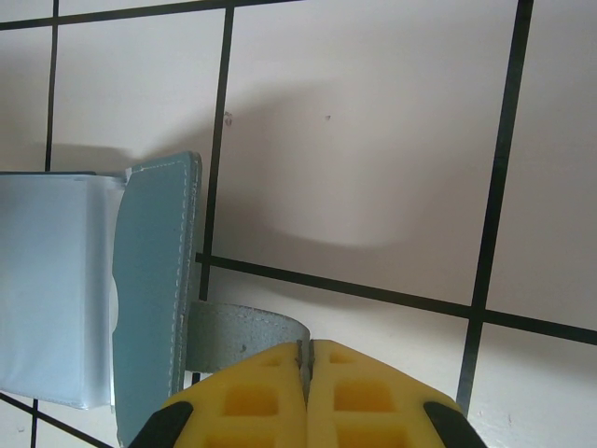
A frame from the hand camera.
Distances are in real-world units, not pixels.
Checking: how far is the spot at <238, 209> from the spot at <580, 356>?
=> The distance is about 11.8 cm.
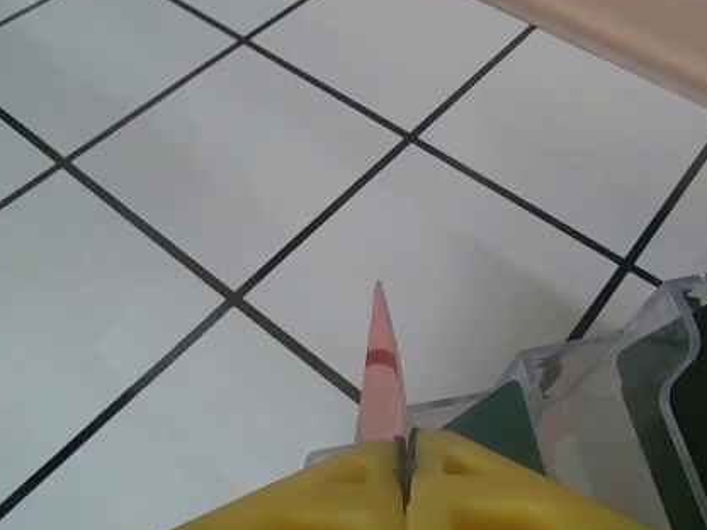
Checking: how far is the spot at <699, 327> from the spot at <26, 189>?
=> The distance is about 24.3 cm.
